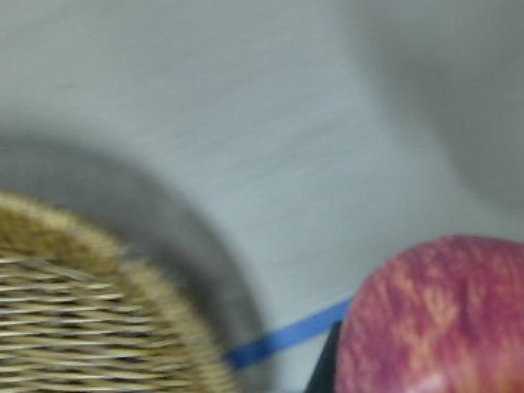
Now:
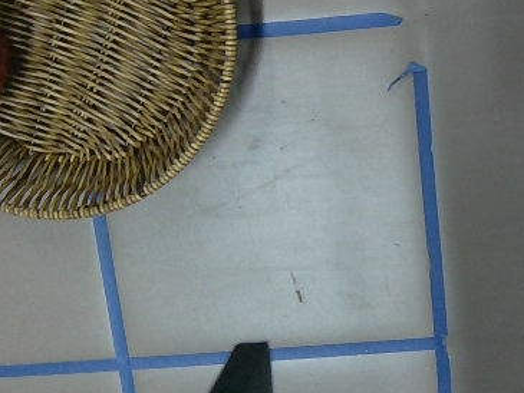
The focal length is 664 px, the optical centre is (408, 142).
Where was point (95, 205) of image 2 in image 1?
out of view
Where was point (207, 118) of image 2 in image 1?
out of view
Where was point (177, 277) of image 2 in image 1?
out of view
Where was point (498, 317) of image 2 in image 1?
out of view
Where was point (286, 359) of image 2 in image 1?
out of view
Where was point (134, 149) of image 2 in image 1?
out of view
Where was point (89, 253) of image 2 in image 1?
out of view
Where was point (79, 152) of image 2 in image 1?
out of view
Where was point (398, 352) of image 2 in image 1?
out of view
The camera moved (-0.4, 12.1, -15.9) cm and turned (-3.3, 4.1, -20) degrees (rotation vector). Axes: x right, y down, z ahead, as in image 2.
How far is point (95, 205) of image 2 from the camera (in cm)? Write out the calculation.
Same point in image 1: out of view, so can't triangulate
Depth by eye ≈ 43.0 cm
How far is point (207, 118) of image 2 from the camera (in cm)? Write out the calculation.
Same point in image 1: out of view, so can't triangulate
Depth by eye ≈ 41.9 cm
